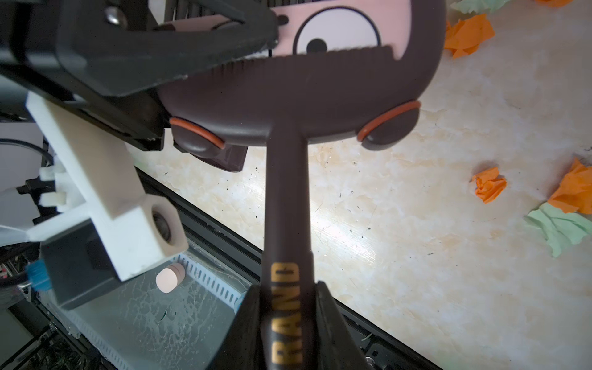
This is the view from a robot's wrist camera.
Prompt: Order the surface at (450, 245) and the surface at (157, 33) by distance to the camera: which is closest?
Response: surface at (157, 33)

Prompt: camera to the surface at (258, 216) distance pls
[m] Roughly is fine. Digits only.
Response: 0.35

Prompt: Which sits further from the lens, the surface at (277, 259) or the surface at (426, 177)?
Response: surface at (426, 177)

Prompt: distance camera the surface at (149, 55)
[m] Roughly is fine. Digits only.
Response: 0.07

